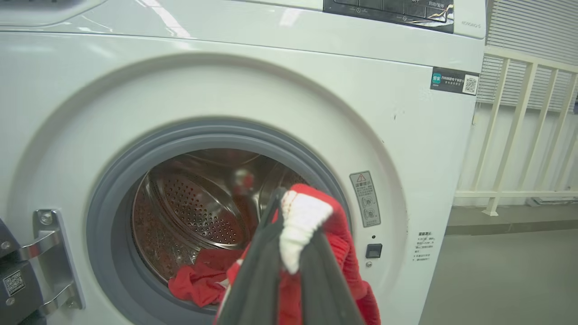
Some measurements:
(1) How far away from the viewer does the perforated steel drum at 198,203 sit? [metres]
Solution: ~0.567 metres
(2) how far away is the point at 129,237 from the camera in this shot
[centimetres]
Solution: ~29.1 centimetres
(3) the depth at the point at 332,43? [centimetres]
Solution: ~21.1 centimetres
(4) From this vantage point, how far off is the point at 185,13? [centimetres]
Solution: ~18.9 centimetres
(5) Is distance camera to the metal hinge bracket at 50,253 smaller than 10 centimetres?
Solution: no
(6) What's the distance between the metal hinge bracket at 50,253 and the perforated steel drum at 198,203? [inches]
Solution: ~13.9 inches
